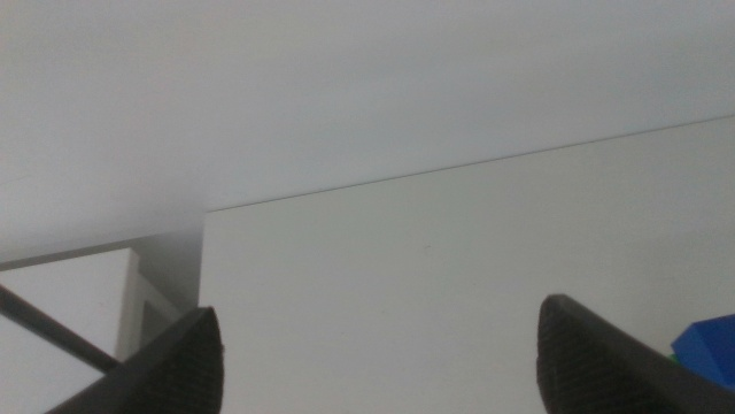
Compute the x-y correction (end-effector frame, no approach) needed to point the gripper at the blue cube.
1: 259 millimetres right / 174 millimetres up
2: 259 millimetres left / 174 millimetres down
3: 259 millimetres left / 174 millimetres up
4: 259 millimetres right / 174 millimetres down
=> 4
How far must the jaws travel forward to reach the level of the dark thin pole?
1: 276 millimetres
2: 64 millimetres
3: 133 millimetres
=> 1
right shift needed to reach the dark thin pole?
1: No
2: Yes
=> 1
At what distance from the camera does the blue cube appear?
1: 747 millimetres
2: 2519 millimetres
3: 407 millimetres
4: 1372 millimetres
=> 3
